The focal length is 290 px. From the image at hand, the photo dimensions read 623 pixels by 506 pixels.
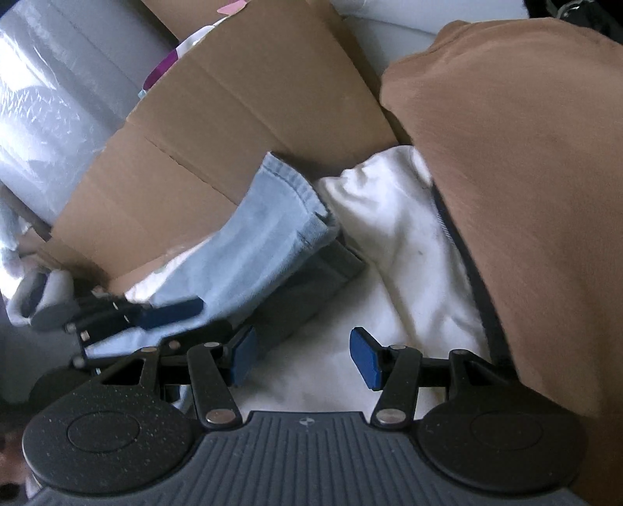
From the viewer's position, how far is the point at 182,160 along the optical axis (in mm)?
323

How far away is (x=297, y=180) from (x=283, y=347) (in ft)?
0.569

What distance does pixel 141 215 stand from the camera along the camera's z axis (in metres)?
0.432

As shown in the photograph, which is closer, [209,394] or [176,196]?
[209,394]

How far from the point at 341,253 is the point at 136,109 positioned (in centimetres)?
27.1

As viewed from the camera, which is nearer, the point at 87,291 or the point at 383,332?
the point at 383,332

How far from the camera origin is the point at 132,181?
36.7cm

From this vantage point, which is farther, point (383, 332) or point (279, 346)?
point (279, 346)

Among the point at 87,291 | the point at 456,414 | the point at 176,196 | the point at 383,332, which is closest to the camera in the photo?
the point at 456,414

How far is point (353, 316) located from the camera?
203 mm

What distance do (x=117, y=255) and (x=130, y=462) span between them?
0.661m

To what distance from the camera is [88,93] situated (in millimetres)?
324

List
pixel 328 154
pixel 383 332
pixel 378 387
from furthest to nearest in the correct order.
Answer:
pixel 328 154, pixel 383 332, pixel 378 387

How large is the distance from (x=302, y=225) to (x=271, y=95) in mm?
132

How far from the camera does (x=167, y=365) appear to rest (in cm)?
8.1

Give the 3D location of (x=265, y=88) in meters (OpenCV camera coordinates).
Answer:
(-0.040, -0.166, 0.235)

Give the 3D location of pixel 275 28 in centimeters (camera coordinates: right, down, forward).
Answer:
(-2.7, -19.5, 17.9)

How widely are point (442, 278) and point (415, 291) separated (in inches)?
0.81

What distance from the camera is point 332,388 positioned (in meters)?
0.193

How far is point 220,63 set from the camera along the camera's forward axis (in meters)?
0.207

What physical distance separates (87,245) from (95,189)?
9.15 inches

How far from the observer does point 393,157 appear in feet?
0.843

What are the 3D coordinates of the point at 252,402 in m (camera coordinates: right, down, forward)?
(-0.045, 0.114, 0.212)
